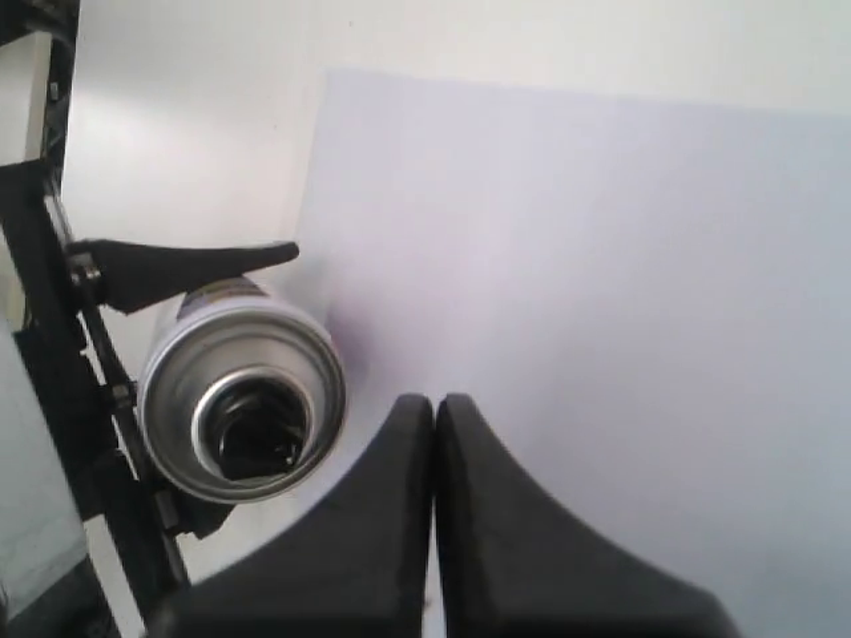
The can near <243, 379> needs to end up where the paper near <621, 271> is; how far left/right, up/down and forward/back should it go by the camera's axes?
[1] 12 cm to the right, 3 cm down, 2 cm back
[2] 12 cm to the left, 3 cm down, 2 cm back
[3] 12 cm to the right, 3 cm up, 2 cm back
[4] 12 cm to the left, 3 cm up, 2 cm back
[3] 12 cm to the right, 3 cm up, 2 cm back
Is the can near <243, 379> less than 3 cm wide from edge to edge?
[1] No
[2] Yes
[1] No
